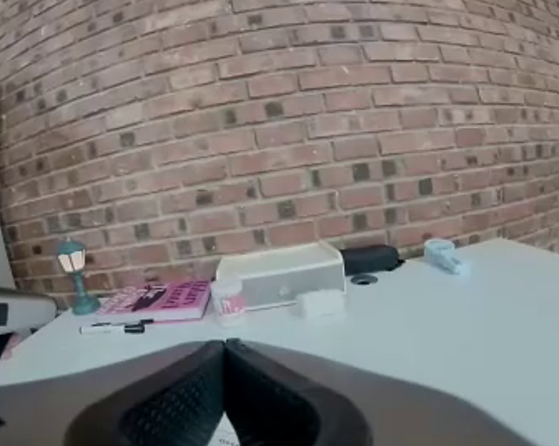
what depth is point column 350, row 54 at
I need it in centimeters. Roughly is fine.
I'd estimate 56 centimeters.
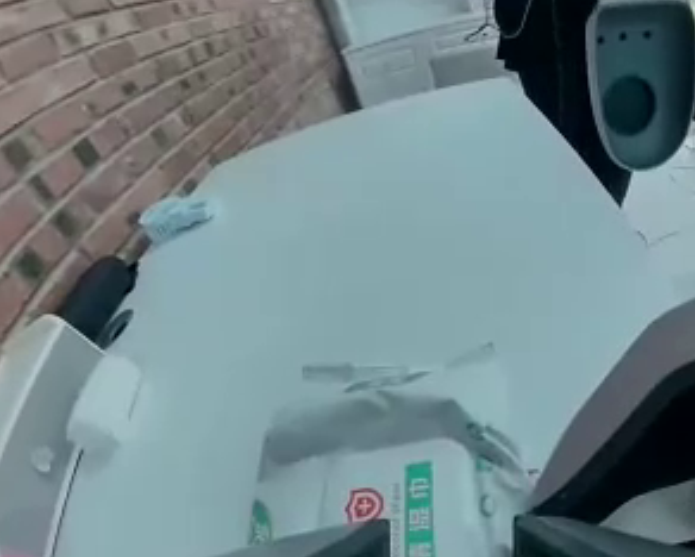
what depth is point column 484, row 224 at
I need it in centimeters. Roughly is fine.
I'd estimate 27 centimeters.
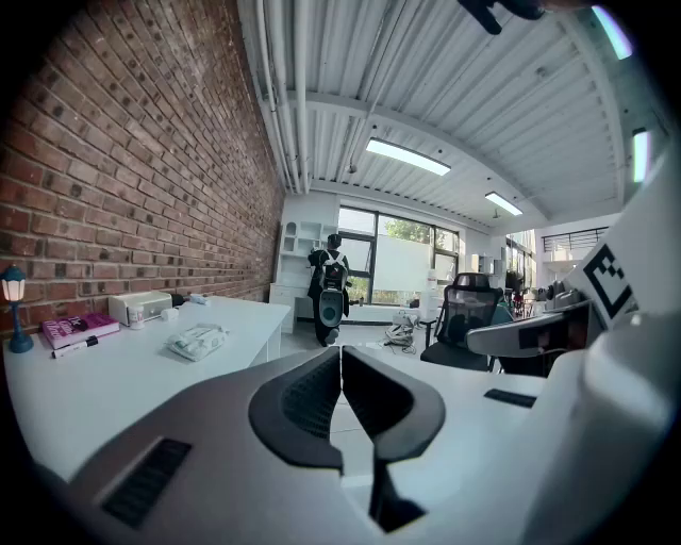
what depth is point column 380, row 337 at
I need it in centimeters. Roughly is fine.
I'd estimate 259 centimeters.
